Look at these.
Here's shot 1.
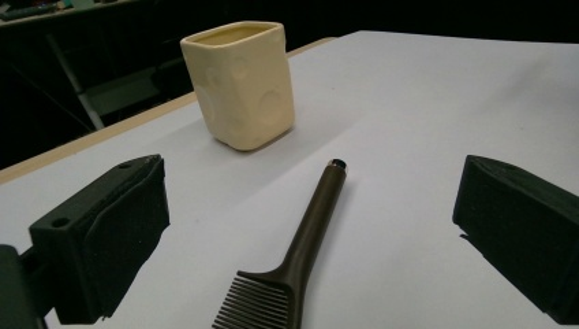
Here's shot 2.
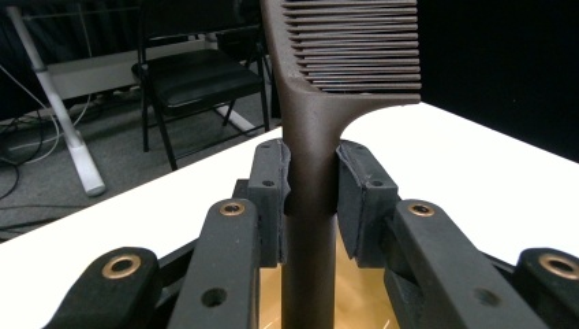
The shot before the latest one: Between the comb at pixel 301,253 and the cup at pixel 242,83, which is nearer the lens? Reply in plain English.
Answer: From the camera's viewpoint, the closer of the cup at pixel 242,83 and the comb at pixel 301,253 is the comb.
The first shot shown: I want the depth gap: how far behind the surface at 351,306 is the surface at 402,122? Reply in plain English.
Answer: The difference in camera distance, the surface at 402,122 minus the surface at 351,306, is 0.156 metres.
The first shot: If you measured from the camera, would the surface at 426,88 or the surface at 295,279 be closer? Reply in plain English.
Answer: Weighing the surface at 426,88 against the surface at 295,279 for camera distance, the nearer is the surface at 295,279.
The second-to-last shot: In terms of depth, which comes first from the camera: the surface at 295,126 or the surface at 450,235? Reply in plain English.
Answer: Looking at the surface at 295,126 and the surface at 450,235, the camera sits closer to the surface at 450,235.
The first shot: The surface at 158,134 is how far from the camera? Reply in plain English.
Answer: The photo places the surface at 158,134 at a depth of 0.372 metres.
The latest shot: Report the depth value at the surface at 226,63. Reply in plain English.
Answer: The range from the camera to the surface at 226,63 is 1.215 metres.
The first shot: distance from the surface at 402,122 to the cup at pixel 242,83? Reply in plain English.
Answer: The straight-line distance between the surface at 402,122 and the cup at pixel 242,83 is 0.179 metres.
